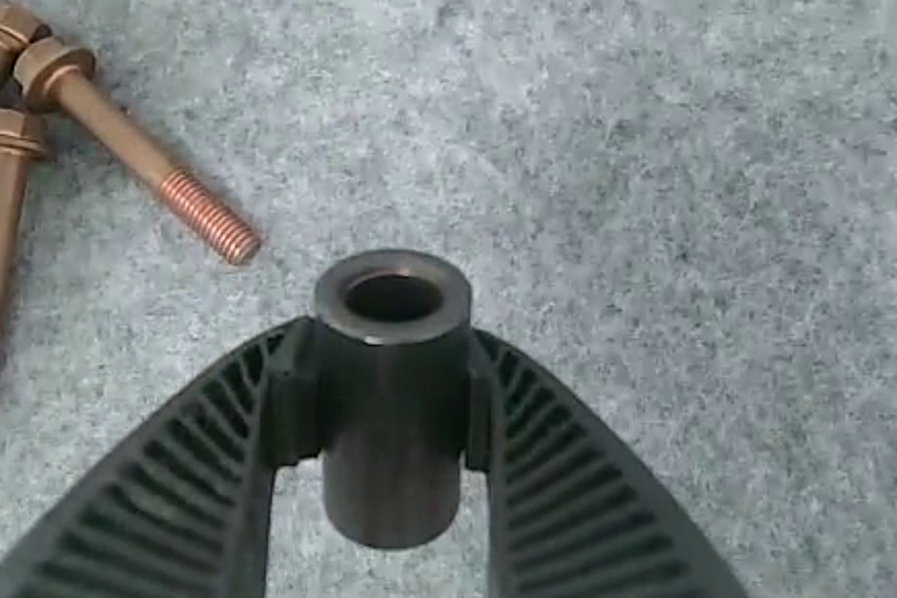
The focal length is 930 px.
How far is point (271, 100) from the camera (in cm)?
23.5
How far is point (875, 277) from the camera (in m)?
0.208
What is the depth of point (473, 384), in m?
0.120
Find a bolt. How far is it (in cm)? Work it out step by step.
Pixel: (50, 73)
Edge pixels: (23, 52), (252, 228)
Apparent span = √((252 - 23)² + (228 - 52)²) = 289 px
Real span ≈ 7.1 cm
Distance from the camera = focal length · real span / apparent span = 930 · 7.1 / 289 = 22.8 cm
